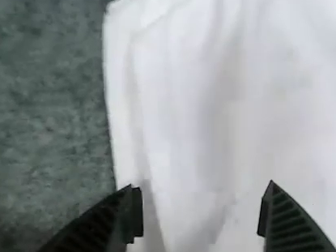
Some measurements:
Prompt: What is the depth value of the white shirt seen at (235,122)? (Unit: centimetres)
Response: 14.4 cm

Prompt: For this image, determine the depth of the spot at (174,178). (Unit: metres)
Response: 0.143 m

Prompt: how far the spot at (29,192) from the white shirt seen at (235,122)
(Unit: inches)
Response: 3.2 in

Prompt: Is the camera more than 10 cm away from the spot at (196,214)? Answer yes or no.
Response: yes

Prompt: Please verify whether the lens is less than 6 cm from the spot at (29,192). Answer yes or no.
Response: no

